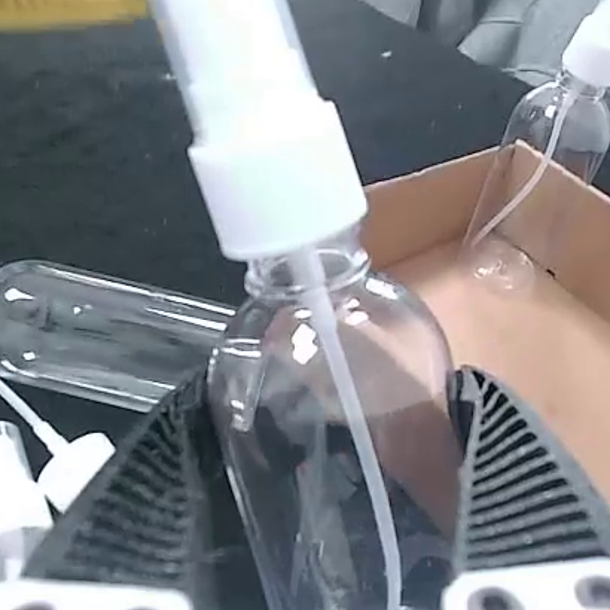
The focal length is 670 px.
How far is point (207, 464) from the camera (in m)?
0.111
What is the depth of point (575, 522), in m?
0.088
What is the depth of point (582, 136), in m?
0.266
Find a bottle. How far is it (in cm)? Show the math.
Position in the image: (115, 341)
Opposite edges: (58, 390), (86, 271)
Apparent size = √((86 − 58)² + (390 − 271)²) = 122 px
True size ≈ 4.0 cm
Distance from the camera = focal length × true size ÷ apparent size = 670 × 4.0 ÷ 122 = 22.0 cm
